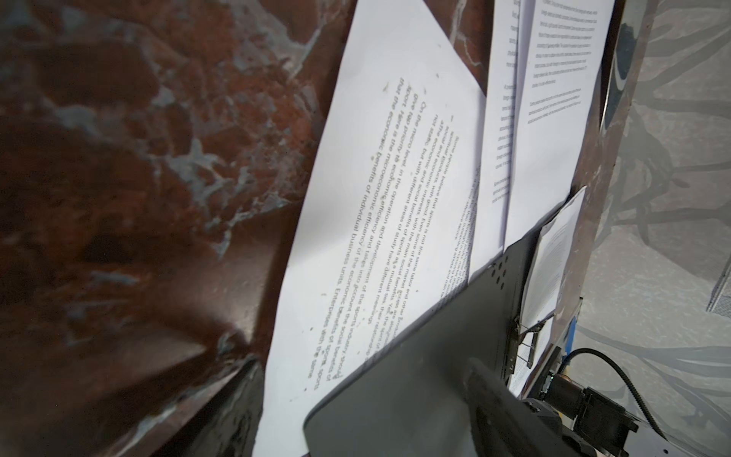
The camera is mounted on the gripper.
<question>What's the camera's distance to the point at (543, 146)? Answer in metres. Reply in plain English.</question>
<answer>Measured from the camera, the point at (543, 146) is 0.25 metres away.</answer>
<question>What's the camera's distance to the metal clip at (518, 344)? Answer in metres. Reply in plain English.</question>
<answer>Measured from the camera, the metal clip at (518, 344) is 0.31 metres away.</answer>
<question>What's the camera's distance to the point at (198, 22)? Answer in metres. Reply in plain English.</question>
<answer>Measured from the camera, the point at (198, 22) is 0.07 metres away.</answer>
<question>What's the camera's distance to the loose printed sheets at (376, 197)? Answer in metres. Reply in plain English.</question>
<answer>Measured from the camera, the loose printed sheets at (376, 197) is 0.12 metres away.</answer>
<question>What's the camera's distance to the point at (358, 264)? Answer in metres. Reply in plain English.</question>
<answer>Measured from the camera, the point at (358, 264) is 0.12 metres away.</answer>
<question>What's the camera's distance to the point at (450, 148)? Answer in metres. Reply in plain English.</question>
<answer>Measured from the camera, the point at (450, 148) is 0.15 metres away.</answer>
